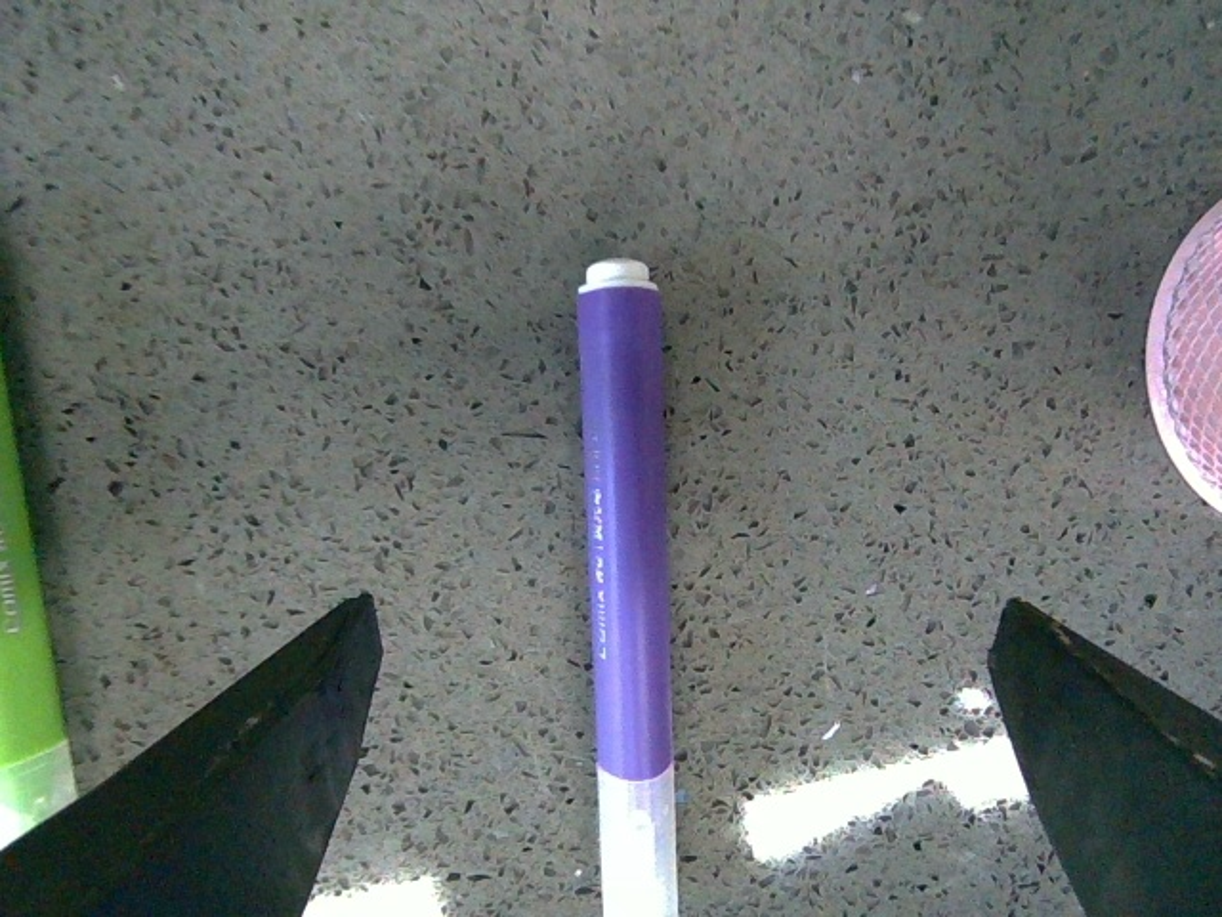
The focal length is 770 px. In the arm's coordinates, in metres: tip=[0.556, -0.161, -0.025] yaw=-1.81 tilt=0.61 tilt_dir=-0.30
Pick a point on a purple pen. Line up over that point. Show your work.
Purple pen: pixel (629, 554)
Spot straight below the gripper: (642, 599)
Offset right in the image ≈ -0.002 m
Offset up in the image ≈ 0.009 m
Image right, in the arm's axes = (cos(yaw), sin(yaw)) = (cos(-1.81), sin(-1.81)) = (-0.237, -0.972)
Image up, in the arm's axes = (-sin(yaw), cos(yaw)) = (0.972, -0.237)
Move = offset right × image right + offset up × image up = -0.002 × (-0.237, -0.972) + 0.009 × (0.972, -0.237) = (0.009, 0.000) m
Goal = tip + move = (0.556, -0.161) + (0.009, 0.000) = (0.565, -0.161) m
Length of the move = √(0.009² + 0.000²) = 0.009 m
Already lined up (within 0.02 m)? 0.009 < 0.02, so yes
